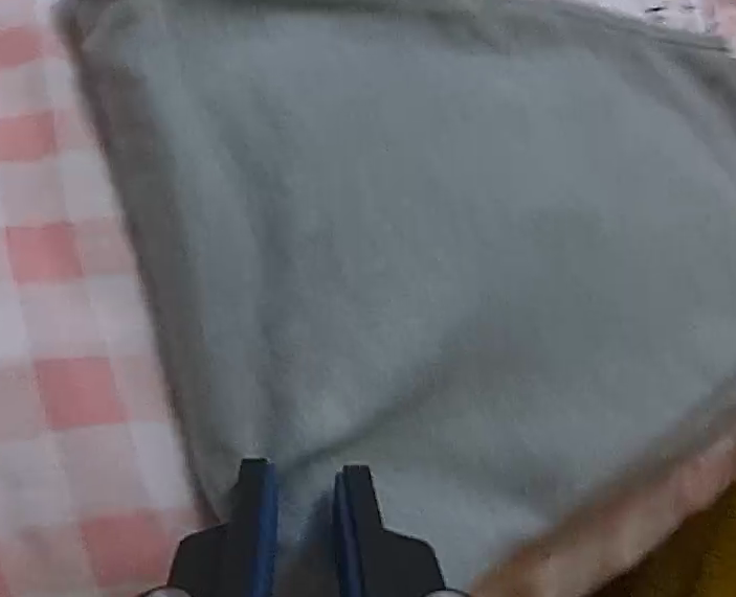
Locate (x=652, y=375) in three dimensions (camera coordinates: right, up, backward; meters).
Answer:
(0.085, -0.022, -0.176)

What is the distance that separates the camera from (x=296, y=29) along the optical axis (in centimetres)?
17.6

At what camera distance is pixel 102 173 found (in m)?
0.145

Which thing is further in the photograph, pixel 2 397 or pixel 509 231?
pixel 509 231

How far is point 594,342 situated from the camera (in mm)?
172

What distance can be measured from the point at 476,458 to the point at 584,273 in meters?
0.069

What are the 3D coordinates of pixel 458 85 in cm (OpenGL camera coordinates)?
(2.9, 6.7, -19.3)

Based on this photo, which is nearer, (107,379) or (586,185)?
(107,379)

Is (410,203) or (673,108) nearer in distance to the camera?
(410,203)

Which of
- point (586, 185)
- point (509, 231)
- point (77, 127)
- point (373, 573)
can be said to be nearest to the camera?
point (373, 573)

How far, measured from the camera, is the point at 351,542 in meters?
0.096

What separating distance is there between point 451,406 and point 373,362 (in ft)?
0.073

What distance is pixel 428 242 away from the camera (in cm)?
16.2

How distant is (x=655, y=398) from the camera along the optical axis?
0.173 metres

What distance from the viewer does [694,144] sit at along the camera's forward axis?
0.785ft

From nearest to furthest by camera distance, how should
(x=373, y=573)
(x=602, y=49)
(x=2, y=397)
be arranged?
(x=373, y=573) → (x=2, y=397) → (x=602, y=49)

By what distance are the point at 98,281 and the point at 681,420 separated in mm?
165

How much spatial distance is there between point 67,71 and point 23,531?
0.120 m

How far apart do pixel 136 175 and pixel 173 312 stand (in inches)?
1.43

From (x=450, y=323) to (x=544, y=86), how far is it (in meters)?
0.107

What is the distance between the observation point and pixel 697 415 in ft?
0.588

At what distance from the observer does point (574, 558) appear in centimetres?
18.4

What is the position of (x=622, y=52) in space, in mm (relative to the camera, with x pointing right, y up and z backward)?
(108, 102, -239)
